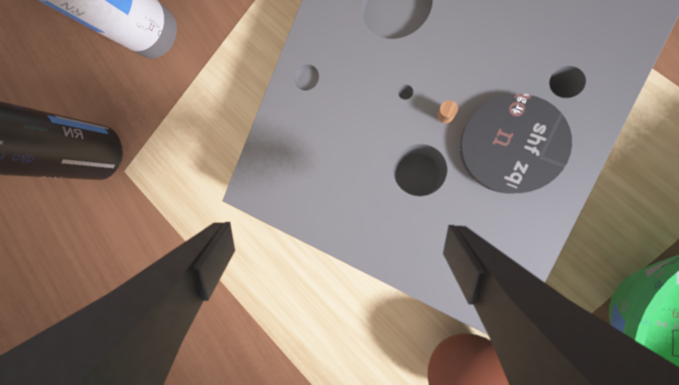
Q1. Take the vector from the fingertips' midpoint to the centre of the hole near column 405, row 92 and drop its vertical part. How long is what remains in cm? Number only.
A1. 8.2

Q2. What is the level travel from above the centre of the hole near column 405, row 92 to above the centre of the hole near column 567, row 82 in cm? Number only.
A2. 8.6

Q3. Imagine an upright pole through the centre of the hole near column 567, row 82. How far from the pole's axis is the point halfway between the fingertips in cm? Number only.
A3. 13.5

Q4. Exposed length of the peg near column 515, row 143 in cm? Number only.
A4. 0.8

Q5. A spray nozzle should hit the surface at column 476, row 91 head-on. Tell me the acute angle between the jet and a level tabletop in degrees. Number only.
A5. 90

